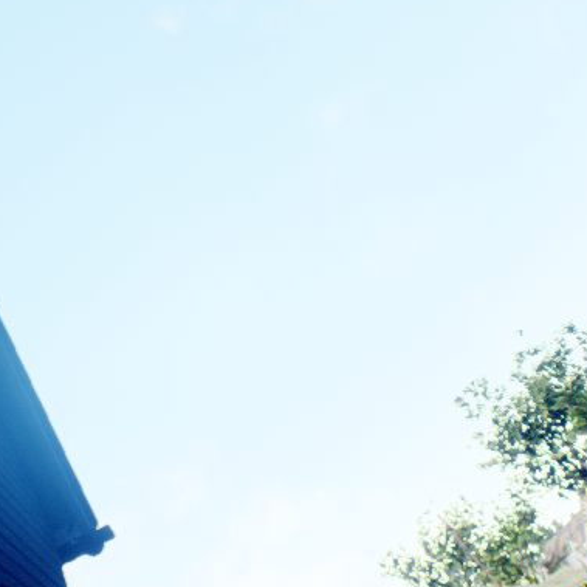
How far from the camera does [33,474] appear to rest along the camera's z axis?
208 inches

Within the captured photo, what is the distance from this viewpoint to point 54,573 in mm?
4635

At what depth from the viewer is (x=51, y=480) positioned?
537 cm

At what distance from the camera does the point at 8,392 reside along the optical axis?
17.1ft

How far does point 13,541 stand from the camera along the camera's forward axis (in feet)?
12.6

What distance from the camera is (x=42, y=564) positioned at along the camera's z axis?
4.36 metres

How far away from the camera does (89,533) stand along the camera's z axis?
17.5 ft

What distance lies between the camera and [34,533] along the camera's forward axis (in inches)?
180

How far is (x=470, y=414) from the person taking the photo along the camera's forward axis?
2001 inches

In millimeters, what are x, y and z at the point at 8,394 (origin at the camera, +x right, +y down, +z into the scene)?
(-3301, 1177, 5197)
